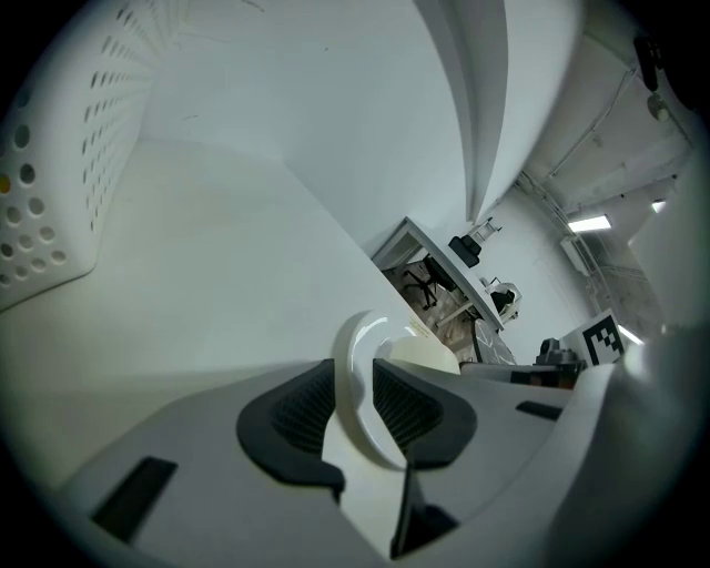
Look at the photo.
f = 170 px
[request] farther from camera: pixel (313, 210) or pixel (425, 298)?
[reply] pixel (425, 298)
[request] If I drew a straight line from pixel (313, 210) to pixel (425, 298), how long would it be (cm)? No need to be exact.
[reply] around 228 centimetres
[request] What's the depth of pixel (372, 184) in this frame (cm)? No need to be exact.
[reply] around 62 centimetres
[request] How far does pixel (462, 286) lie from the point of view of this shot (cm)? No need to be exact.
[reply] around 97 centimetres
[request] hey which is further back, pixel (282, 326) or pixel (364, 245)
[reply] pixel (364, 245)
